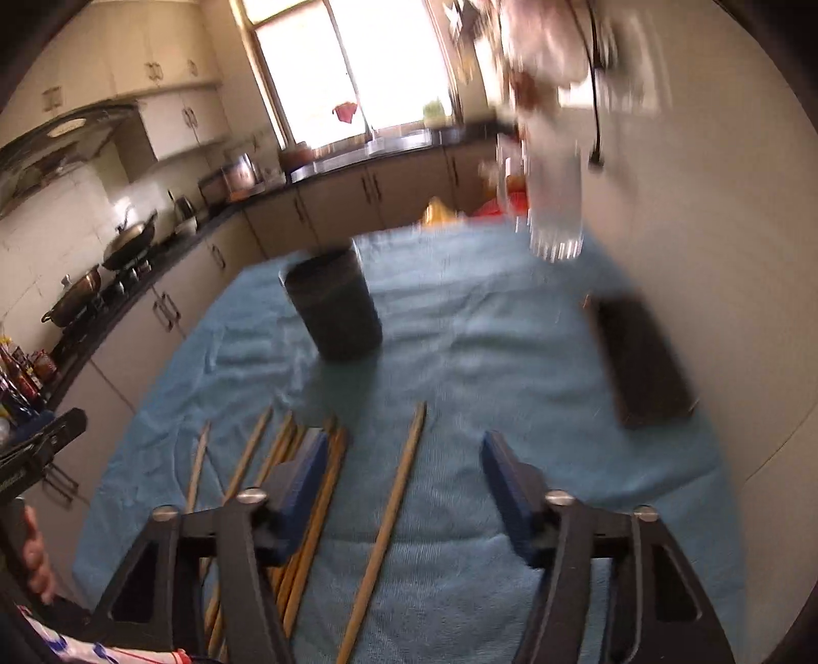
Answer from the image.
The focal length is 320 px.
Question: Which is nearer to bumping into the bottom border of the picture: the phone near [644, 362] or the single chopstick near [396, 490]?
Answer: the single chopstick

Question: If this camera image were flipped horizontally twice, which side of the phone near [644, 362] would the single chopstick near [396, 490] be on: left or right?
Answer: left

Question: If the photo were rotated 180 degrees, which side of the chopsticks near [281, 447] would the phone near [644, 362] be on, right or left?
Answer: left

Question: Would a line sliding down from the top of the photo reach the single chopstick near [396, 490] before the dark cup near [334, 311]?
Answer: no

